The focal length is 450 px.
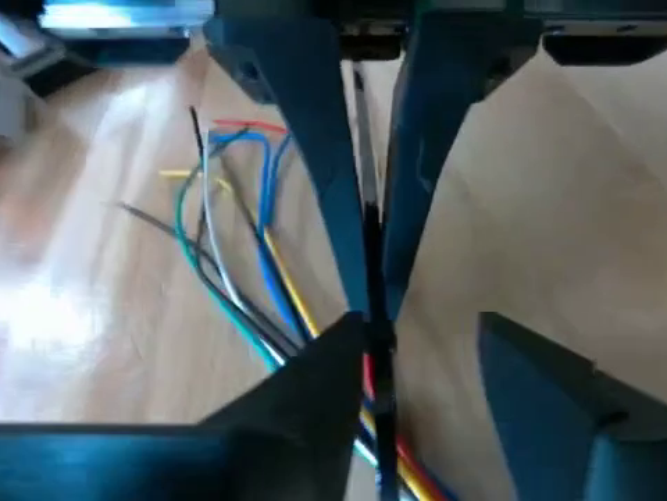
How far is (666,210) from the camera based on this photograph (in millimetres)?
120

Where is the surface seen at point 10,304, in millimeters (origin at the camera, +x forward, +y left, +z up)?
(234, 156, -26)

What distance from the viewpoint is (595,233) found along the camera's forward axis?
0.411ft

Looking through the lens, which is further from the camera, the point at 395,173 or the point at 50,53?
the point at 50,53

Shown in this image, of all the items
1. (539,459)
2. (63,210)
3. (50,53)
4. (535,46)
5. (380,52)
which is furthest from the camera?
(50,53)

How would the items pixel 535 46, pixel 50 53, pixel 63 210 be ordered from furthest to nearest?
pixel 50 53 > pixel 63 210 > pixel 535 46

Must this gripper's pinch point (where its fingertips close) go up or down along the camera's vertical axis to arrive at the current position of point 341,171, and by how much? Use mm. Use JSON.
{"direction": "up", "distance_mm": 39}

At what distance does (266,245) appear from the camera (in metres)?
0.181

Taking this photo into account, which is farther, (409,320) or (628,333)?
(409,320)

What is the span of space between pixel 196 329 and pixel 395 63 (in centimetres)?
15.8

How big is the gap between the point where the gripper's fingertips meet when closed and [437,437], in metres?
0.028

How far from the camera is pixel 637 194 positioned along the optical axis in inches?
4.99

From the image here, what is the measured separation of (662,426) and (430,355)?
0.245ft

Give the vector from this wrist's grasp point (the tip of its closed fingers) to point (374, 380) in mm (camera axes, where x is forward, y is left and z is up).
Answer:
(7, 10, -13)

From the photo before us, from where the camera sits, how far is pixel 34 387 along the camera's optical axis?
188 millimetres

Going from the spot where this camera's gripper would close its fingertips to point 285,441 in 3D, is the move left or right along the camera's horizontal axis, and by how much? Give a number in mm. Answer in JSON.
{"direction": "left", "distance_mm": 26}

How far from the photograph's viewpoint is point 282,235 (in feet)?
0.597

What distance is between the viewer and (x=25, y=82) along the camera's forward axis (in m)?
0.420

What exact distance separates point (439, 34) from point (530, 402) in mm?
77

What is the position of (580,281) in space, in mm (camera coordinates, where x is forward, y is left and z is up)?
(119, -69, -9)

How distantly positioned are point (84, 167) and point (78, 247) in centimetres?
8.2

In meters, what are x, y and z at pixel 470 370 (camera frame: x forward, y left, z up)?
(0.117, -0.037, -0.032)

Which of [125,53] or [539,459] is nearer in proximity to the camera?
[539,459]

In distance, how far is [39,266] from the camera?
24.6 centimetres

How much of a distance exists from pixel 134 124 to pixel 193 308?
18.6 cm

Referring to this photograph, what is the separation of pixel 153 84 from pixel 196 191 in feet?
0.532

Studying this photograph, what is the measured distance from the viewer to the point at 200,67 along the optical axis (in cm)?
32.8
